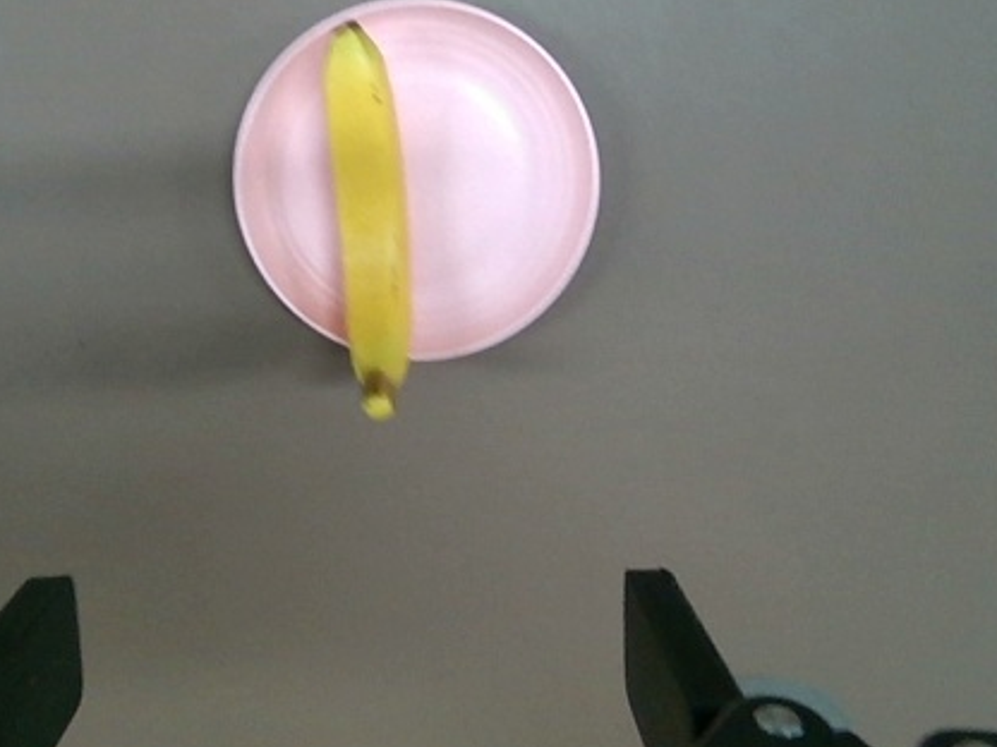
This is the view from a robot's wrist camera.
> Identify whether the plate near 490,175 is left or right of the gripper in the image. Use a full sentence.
Relative to the end effector, the plate near 490,175 falls on the right.
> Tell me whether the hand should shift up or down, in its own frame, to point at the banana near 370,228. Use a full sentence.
To aim directly at the banana near 370,228, the end effector must shift, in its own frame, up.
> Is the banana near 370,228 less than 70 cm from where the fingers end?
yes
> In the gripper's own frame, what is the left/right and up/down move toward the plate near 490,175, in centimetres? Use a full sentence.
Aligning the claw with the plate near 490,175 in the tool frame takes 5.6 cm right and 6.0 cm up.
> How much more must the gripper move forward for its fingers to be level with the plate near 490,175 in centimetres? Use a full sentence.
Along the gripper's pointing direction, the plate near 490,175 lies ahead of the fingertips by 35.6 cm.
